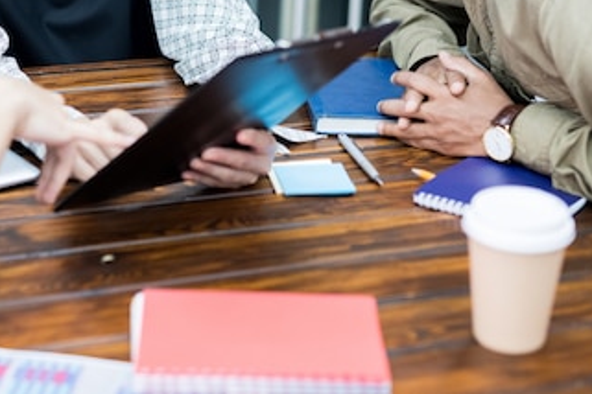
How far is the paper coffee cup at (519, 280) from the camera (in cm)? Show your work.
Opposite edges: (518, 185), (518, 354)
Physical span across the line of sight: about 15.0 cm
Span in pixels = 354 - 185 = 169 px
Focal length: about 1330 px
Depth = focal length * physical span / span in pixels = 1330 * 15.0 / 169 = 118.0 cm
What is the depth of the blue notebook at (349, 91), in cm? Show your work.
Opposite edges: (311, 96), (401, 96)
Physical span across the line of sight: about 11.9 cm
Span in pixels = 401 - 311 = 90 px
Depth = focal length * physical span / span in pixels = 1330 * 11.9 / 90 = 175.9 cm
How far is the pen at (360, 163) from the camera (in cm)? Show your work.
Opposite edges: (340, 133), (381, 186)
Physical span across the line of sight: about 8.1 cm
Span in pixels = sqrt((381 - 340)^2 + (186 - 133)^2) = 67 px
Depth = focal length * physical span / span in pixels = 1330 * 8.1 / 67 = 160.8 cm
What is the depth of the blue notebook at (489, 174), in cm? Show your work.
Opposite edges: (412, 200), (586, 200)
Physical span across the line of sight: about 19.9 cm
Span in pixels = 586 - 412 = 174 px
Depth = focal length * physical span / span in pixels = 1330 * 19.9 / 174 = 152.1 cm
